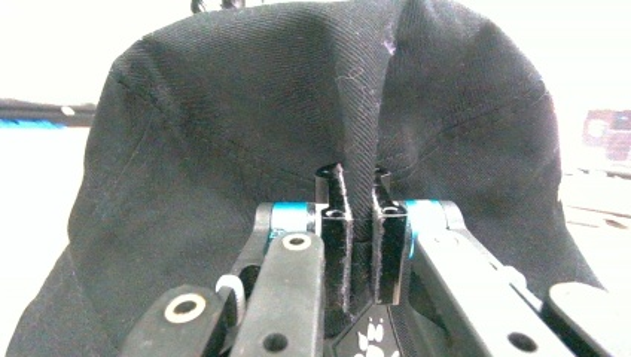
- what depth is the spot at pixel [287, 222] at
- roughly 8.6 centimetres
